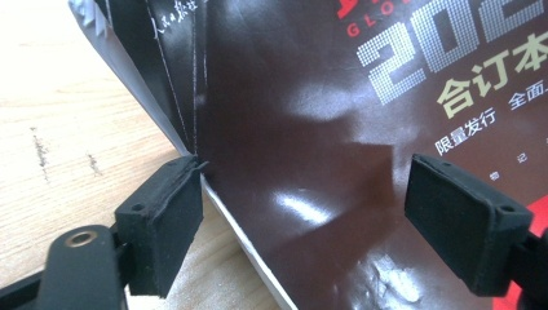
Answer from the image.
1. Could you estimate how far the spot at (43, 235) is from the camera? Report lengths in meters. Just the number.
0.126
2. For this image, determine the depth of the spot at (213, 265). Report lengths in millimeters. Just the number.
132
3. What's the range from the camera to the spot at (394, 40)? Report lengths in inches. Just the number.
4.2
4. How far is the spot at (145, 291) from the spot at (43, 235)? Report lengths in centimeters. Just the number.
9.3
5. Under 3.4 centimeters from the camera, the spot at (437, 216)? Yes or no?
no
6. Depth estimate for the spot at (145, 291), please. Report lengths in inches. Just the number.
2.7
